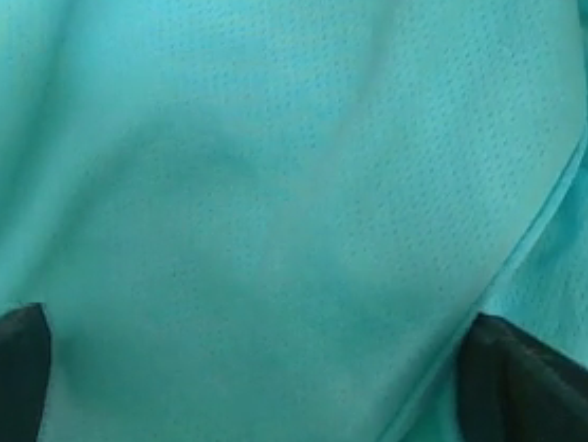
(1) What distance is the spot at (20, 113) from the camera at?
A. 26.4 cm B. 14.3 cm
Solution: B
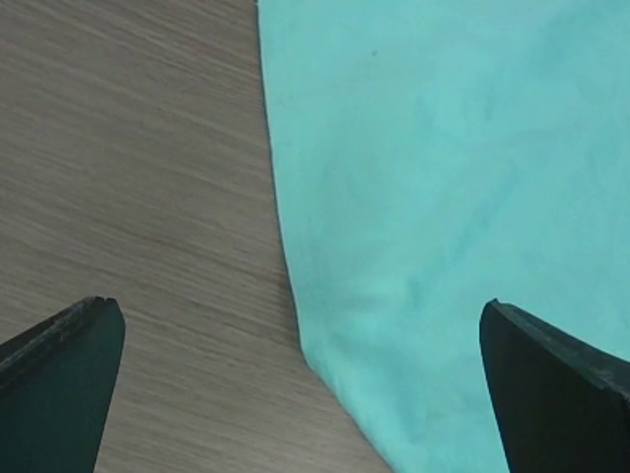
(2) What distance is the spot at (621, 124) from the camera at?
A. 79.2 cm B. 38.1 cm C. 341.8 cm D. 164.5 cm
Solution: B
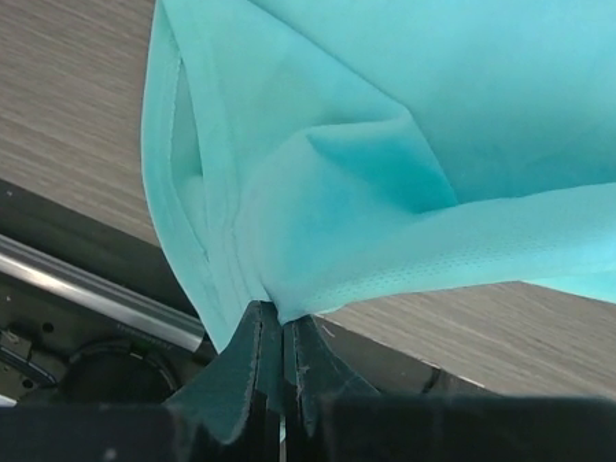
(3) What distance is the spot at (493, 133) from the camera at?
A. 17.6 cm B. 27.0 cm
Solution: B
